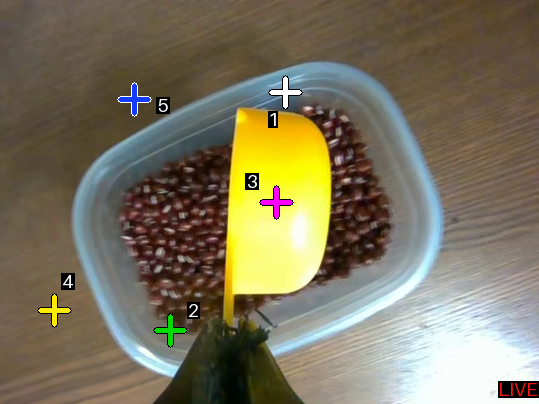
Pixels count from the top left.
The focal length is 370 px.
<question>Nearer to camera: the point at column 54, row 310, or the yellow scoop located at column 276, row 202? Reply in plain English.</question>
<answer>The yellow scoop located at column 276, row 202, I think.</answer>
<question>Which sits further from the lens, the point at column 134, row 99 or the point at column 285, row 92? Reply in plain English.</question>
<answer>The farther one is the point at column 134, row 99.</answer>
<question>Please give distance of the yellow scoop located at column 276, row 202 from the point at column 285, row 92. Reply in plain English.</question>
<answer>I'd say 90 mm.</answer>
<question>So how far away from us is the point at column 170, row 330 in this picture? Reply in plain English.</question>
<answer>181 mm.</answer>
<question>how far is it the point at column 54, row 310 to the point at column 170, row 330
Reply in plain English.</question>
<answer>Just about 108 mm.</answer>
